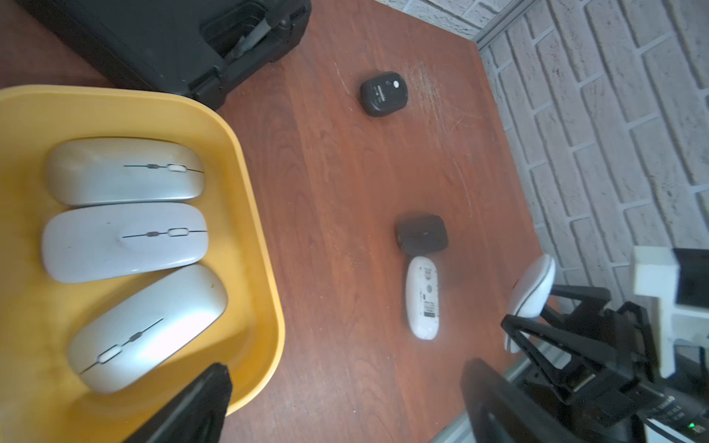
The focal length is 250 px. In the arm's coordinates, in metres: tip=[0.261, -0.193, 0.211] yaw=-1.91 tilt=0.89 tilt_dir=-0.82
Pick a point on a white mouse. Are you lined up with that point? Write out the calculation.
White mouse: at (112, 240)
Spot straight below the gripper: (264, 332)
Offset right in the picture ~ -0.124 m
Offset up in the picture ~ 0.071 m
Picture right, in the arm's axes = (cos(yaw), sin(yaw)) = (cos(-1.91), sin(-1.91)) = (-0.333, -0.943)
Picture up, in the arm's axes = (-sin(yaw), cos(yaw)) = (0.943, -0.333)
Move = offset right * picture right + offset up * picture up = -0.124 * (-0.333, -0.943) + 0.071 * (0.943, -0.333) = (0.108, 0.093) m
Target = tip + move = (0.261, -0.193) + (0.108, 0.093) = (0.369, -0.100) m
Distance to move = sqrt(0.108**2 + 0.093**2) = 0.143 m
Lined up (within 0.02 m)? 0.143 >= 0.02, so no
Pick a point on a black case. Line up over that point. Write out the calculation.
Black case: at (158, 45)
Spot straight below the gripper: (264, 332)
Offset right in the picture ~ -0.114 m
Offset up in the picture ~ 0.228 m
Picture right, in the arm's axes = (cos(yaw), sin(yaw)) = (cos(-1.91), sin(-1.91)) = (-0.333, -0.943)
Picture up, in the arm's axes = (-sin(yaw), cos(yaw)) = (0.943, -0.333)
Move = offset right * picture right + offset up * picture up = -0.114 * (-0.333, -0.943) + 0.228 * (0.943, -0.333) = (0.253, 0.032) m
Target = tip + move = (0.261, -0.193) + (0.253, 0.032) = (0.514, -0.161) m
Distance to move = sqrt(0.253**2 + 0.032**2) = 0.255 m
Lined up before the move (within 0.02 m)? 0.255 >= 0.02, so no
